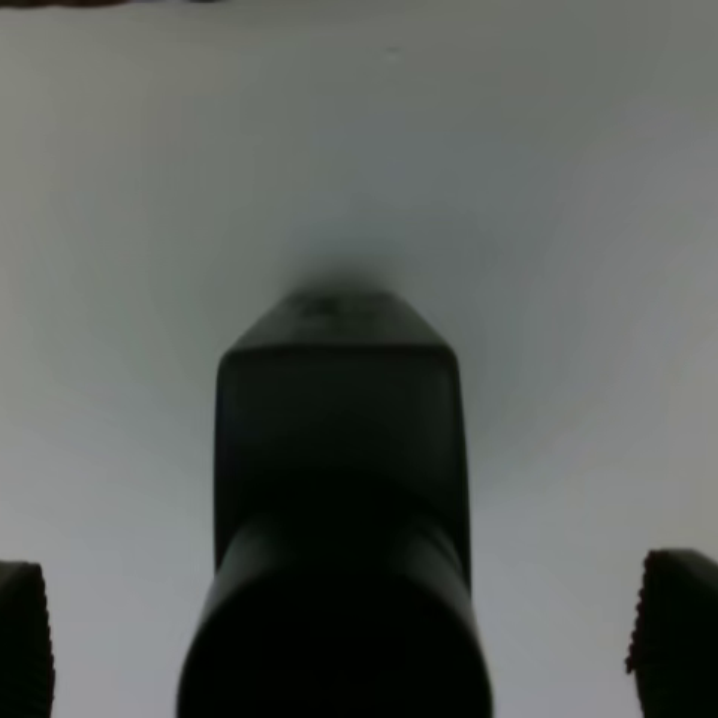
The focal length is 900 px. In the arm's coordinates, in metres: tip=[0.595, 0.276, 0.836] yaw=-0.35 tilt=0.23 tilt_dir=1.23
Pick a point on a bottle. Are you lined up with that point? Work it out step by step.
Bottle: at (341, 449)
Spot straight below the gripper: (342, 586)
Offset right in the image: about 0.000 m
Offset up in the image: about 0.016 m
Image right, in the arm's axes = (cos(yaw), sin(yaw)) = (cos(-0.35), sin(-0.35)) = (0.939, -0.343)
Image up, in the arm's axes = (-sin(yaw), cos(yaw)) = (0.343, 0.939)
Move = offset right * image right + offset up * image up = 0.000 * (0.939, -0.343) + 0.016 * (0.343, 0.939) = (0.005, 0.015) m
New position = tip + move = (0.595, 0.276) + (0.005, 0.015) = (0.600, 0.291) m
Length of the move = sqrt(0.005^2 + 0.015^2) = 0.016 m
Lined up (within 0.02 m)? 0.016 < 0.02, so yes
